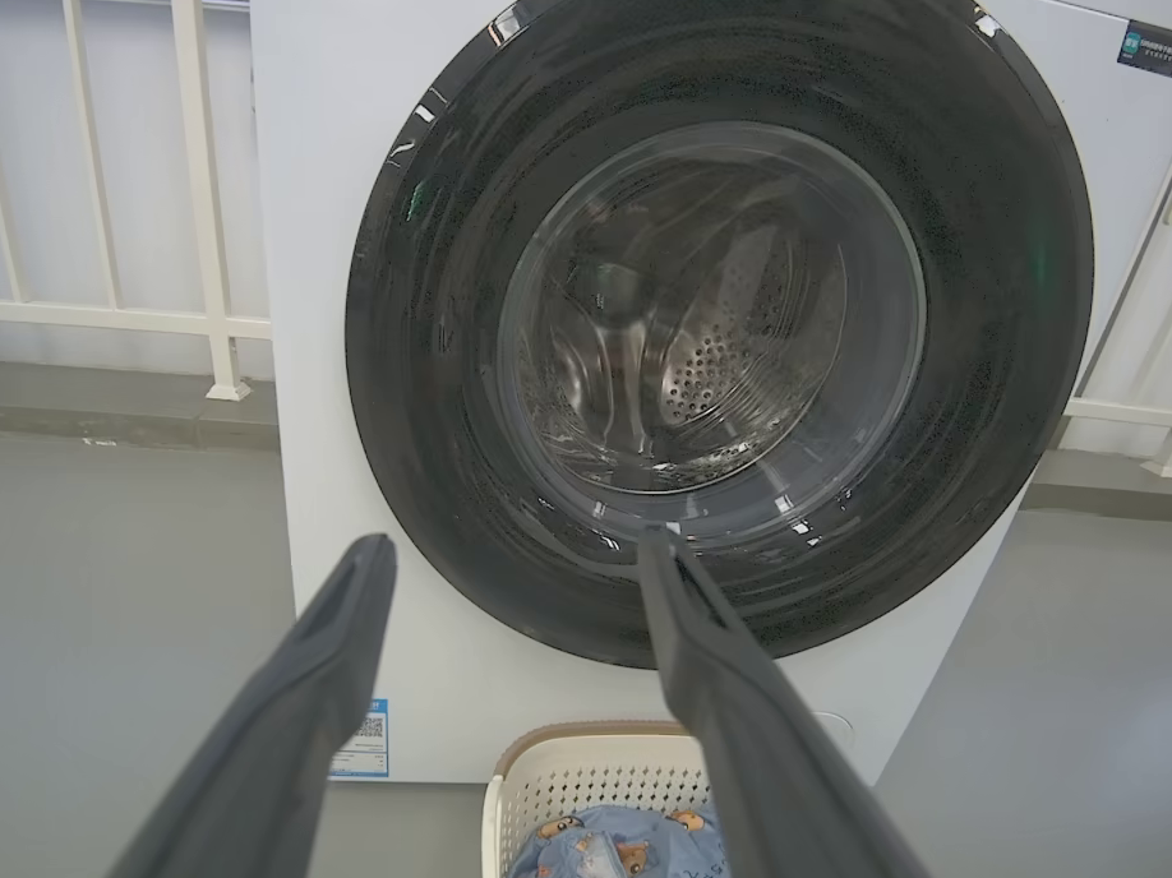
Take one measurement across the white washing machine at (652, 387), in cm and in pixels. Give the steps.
Real span ≈ 49.4 cm
Edges: (277, 387), (1069, 387)
Apparent span = 1069 - 277 = 792 px
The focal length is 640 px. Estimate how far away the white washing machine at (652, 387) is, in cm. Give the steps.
Depth = focal length * real span / apparent span = 640 * 49.4 / 792 = 39.9 cm
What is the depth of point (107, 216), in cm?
102.0
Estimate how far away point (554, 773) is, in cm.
51.7
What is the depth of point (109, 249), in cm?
103.9
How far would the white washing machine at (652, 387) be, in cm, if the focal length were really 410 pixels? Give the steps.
Depth = focal length * real span / apparent span = 410 * 49.4 / 792 = 25.6 cm
